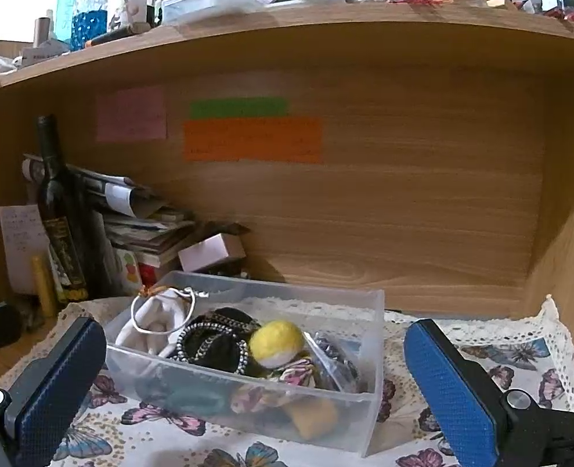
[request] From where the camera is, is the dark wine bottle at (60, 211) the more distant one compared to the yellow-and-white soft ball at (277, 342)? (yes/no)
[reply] yes
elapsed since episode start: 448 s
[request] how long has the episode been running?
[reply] 448 s
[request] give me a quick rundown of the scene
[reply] A clear plastic bin full of mixed items sits on a table covered with a butterfly-and-flower cloth with lace trim. Behind it is a wooden back panel with colored paper stuck on it, plus a bottle and a pile of papers on the left. A shelf with more stuff runs across the top, and two blue-padded gripper fingers show at the bottom corners.
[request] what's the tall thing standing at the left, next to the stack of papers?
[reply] a dark wine bottle
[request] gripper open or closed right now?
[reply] It's open, with the two fingers wide apart.
